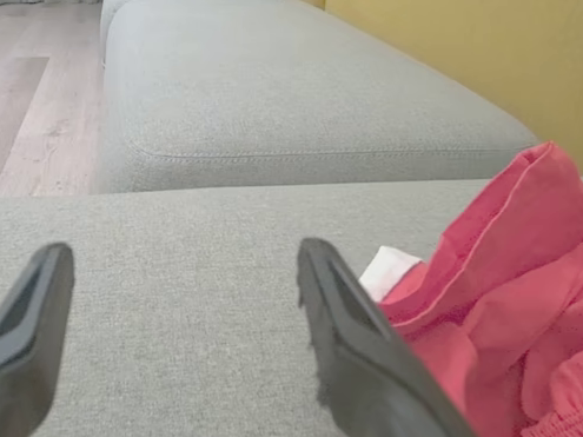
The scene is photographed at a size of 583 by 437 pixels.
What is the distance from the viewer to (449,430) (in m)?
0.072

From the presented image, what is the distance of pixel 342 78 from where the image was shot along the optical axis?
32.73 inches

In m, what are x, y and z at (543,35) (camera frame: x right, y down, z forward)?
(0.339, -0.251, 0.850)

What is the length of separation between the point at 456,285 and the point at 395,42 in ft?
3.575

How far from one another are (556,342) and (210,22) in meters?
1.015

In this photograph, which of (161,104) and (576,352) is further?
(161,104)

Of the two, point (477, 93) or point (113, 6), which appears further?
point (113, 6)

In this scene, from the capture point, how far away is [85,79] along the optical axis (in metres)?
2.008

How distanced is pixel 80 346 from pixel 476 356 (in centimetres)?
19.0

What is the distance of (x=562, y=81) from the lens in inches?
32.42

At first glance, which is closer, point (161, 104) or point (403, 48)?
point (161, 104)

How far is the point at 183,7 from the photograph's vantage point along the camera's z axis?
129.2 centimetres

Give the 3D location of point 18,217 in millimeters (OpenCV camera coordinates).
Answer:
(-212, -1, 419)

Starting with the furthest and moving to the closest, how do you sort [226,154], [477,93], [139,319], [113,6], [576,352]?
[113,6]
[477,93]
[226,154]
[139,319]
[576,352]

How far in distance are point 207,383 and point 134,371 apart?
3.8 cm

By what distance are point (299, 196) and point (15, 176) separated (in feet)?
3.330

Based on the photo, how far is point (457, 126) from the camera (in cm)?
76.6

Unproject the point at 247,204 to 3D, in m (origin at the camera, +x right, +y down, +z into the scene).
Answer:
(-0.036, -0.012, 0.473)

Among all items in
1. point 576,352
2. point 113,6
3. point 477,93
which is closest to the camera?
point 576,352

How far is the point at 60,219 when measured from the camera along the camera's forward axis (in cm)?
42.2

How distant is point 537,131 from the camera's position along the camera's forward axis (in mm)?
861

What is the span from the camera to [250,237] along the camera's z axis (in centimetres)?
41.1

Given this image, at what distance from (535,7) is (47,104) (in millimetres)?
1417
